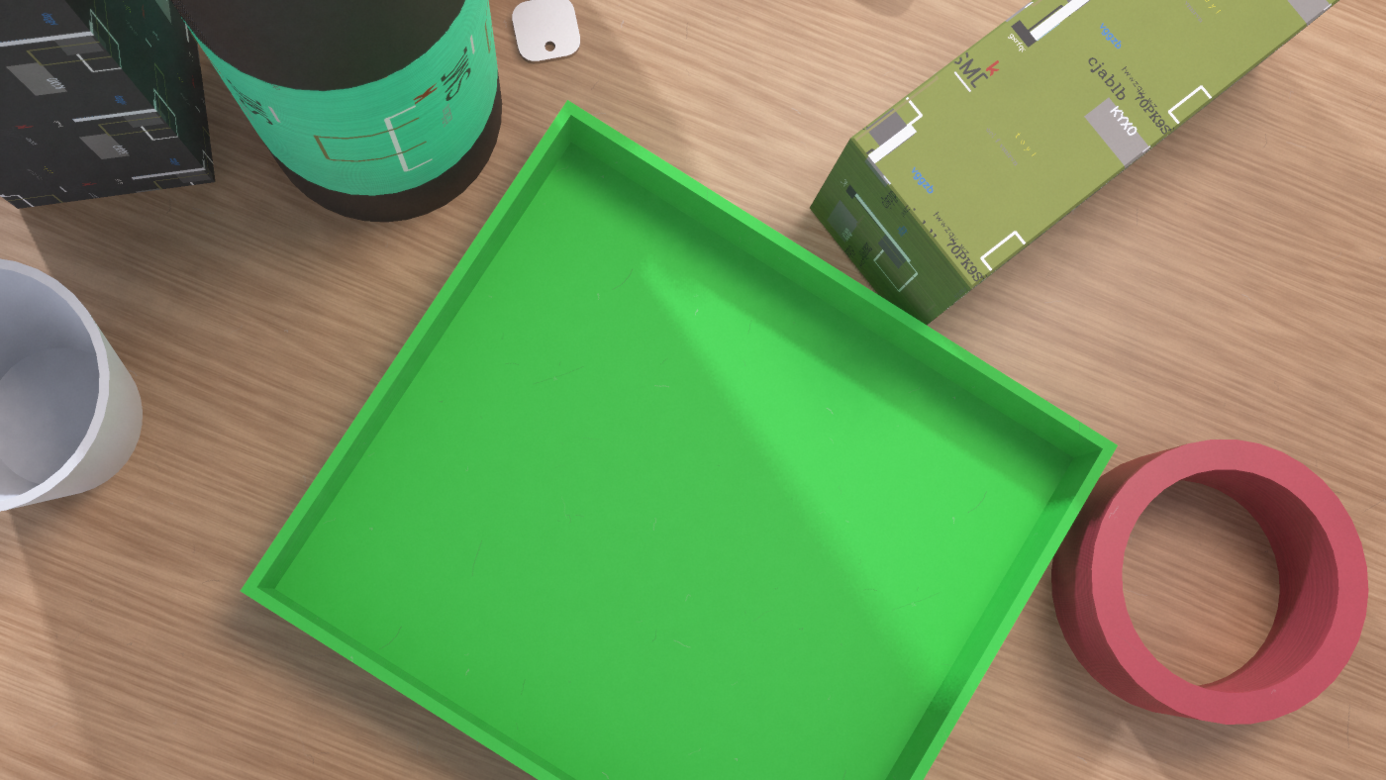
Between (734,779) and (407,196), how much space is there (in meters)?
0.24

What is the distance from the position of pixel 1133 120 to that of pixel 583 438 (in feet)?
0.72

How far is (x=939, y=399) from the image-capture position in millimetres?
612

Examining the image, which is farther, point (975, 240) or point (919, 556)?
point (919, 556)

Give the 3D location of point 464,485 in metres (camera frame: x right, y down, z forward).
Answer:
(-0.082, 0.034, 0.595)

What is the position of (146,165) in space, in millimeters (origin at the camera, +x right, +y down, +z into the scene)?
(-189, -78, 573)

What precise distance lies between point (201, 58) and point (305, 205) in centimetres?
6.8

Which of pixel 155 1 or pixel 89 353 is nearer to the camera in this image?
pixel 155 1

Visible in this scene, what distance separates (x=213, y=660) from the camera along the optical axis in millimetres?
584

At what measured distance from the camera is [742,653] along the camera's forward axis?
595mm

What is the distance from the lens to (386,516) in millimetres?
592

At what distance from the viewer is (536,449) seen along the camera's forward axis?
59.9cm

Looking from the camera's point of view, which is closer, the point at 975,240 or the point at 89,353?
the point at 975,240

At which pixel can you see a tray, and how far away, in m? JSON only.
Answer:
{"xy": [677, 496], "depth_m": 0.600}

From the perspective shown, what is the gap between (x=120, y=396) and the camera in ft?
1.75

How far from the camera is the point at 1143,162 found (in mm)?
633

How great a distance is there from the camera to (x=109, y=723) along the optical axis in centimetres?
57.9

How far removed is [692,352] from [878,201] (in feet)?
0.33
